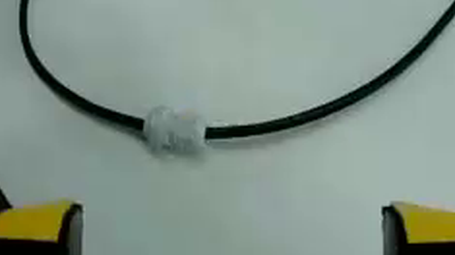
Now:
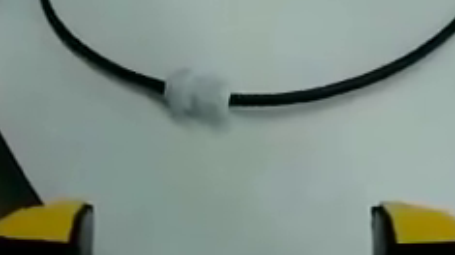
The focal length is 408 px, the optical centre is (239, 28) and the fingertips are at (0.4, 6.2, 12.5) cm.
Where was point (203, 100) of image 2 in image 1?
[179, 135]
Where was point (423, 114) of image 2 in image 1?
[398, 133]
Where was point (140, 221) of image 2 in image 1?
[130, 253]
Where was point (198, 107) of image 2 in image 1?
[175, 142]
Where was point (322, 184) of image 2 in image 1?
[308, 207]
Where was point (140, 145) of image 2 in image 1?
[124, 182]
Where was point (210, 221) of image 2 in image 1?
[196, 250]
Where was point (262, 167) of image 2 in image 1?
[244, 196]
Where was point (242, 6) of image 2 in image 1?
[215, 42]
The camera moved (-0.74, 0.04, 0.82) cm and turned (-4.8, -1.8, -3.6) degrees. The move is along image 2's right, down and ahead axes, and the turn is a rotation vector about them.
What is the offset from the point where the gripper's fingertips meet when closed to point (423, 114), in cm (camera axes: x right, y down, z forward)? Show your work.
Same point in image 1: (398, 133)
Lens distortion: too large to triangulate
Depth by eye ≈ 19.4 cm
Right of the camera ≈ 9.6 cm
Down from the camera ≈ 4.5 cm
From the fingertips = (right, down, depth) - fingertips = (9.6, 4.5, 19.4) - (0.4, 6.2, 12.5) = (9.2, -1.7, 6.9) cm
Is that point where the fingertips would close? no
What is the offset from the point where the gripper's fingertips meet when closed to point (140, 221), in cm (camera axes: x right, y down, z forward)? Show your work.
Same point in image 1: (130, 253)
Lens distortion: too large to triangulate
Depth by eye ≈ 18.0 cm
Right of the camera ≈ -4.9 cm
Down from the camera ≈ 9.5 cm
From the fingertips = (right, down, depth) - fingertips = (-4.9, 9.5, 18.0) - (0.4, 6.2, 12.5) = (-5.3, 3.3, 5.5) cm
Is that point where the fingertips would close? no
